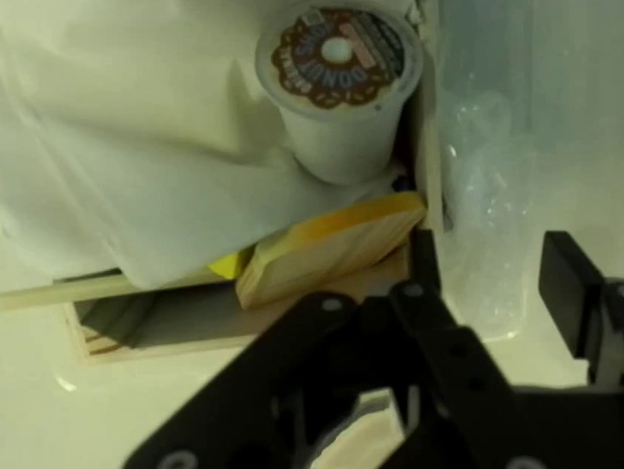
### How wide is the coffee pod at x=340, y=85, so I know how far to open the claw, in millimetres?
about 45 mm

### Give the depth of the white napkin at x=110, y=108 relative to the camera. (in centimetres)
about 15.4 cm

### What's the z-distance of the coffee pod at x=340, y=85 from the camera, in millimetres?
about 156 mm

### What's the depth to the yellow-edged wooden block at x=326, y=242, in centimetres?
about 17.0 cm

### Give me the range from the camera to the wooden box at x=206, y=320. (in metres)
about 0.200 m

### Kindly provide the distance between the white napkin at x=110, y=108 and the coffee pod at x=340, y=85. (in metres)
about 0.065 m

